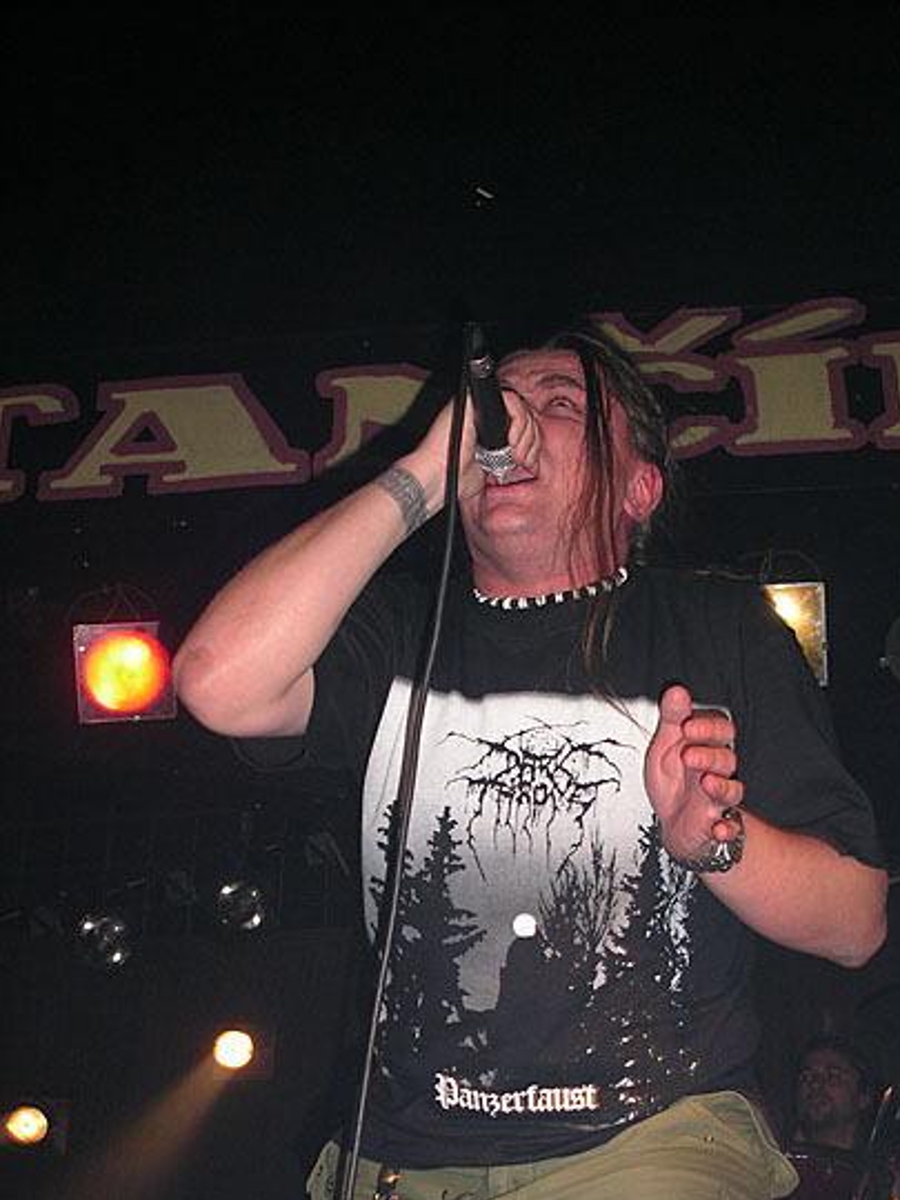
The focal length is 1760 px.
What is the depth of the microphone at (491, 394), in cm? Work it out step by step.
Opposite edges: (480, 327), (495, 478)
Real span across the line of sight ≈ 14.3 cm
Apparent span = sqrt((495 - 480)^2 + (478 - 327)^2) = 152 px
Depth = focal length * real span / apparent span = 1760 * 14.3 / 152 = 165.6 cm
